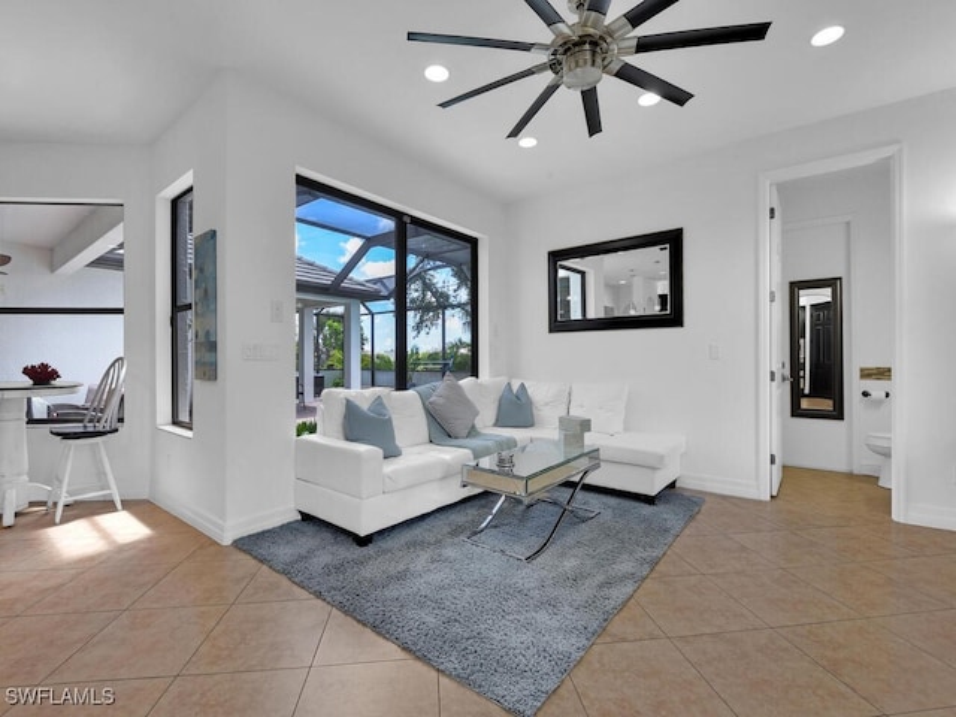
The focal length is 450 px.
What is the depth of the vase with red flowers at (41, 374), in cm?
314.0
